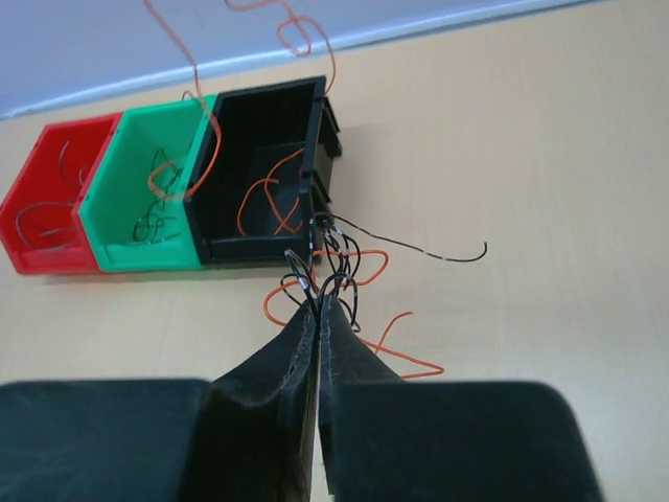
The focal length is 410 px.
In the gripper's forward direction, the gap from the tips to the black bin @ (268, 122) measures 12.6 in.
In the gripper's forward direction, the gap from the tips to the green plastic bin @ (138, 232) measures 9.1 in.
To bring the tool in line with the black bin @ (268, 122), nudge it left.
